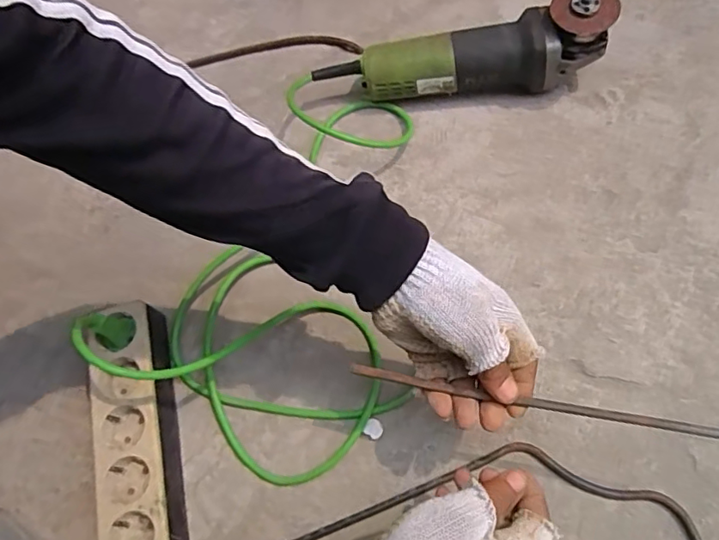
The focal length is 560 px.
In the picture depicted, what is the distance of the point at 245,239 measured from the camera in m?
0.361

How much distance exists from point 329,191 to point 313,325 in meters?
0.246

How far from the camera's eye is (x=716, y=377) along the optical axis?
47.0cm

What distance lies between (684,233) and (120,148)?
1.668ft

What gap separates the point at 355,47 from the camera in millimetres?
715

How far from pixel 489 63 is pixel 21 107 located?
45.3cm

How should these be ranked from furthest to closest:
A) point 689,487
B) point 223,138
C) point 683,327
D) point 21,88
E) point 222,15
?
point 222,15 → point 683,327 → point 689,487 → point 223,138 → point 21,88

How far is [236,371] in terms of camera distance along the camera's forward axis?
0.552m

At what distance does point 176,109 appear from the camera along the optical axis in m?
0.320

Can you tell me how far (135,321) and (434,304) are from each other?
0.330 m

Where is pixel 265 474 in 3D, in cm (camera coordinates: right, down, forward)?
(-8.1, 18.4, 50.9)

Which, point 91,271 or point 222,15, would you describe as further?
point 222,15

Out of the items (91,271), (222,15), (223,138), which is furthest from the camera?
(222,15)

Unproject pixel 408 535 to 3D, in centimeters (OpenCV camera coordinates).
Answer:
(3.1, 16.1, 32.9)

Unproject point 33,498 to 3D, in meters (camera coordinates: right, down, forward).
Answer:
(-0.288, 0.208, 0.543)

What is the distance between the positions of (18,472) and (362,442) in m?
0.319

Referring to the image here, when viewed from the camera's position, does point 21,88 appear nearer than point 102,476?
Yes

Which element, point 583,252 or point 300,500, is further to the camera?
point 583,252

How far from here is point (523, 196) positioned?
0.586m

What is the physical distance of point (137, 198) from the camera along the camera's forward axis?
1.150 ft

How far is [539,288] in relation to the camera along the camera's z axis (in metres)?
0.537

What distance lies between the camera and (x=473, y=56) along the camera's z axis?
1.991 ft

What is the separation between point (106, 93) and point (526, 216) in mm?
405
